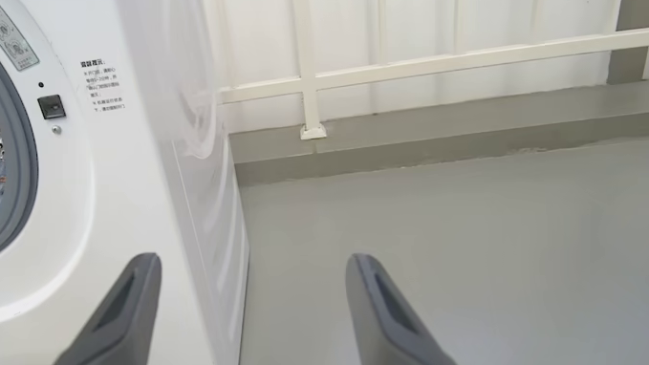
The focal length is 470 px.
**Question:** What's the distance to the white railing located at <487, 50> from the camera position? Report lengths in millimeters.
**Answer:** 1248 millimeters from the camera.

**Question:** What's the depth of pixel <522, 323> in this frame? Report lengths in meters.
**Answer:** That's 0.736 meters.

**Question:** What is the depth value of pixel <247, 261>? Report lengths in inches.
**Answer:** 34.6 inches, roughly.

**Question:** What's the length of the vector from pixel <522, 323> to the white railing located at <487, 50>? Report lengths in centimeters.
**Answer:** roughly 74.7 centimeters

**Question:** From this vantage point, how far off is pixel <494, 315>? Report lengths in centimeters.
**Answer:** Looks like 75.4 centimeters.

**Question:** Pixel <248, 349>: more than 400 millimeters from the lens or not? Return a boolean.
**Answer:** True

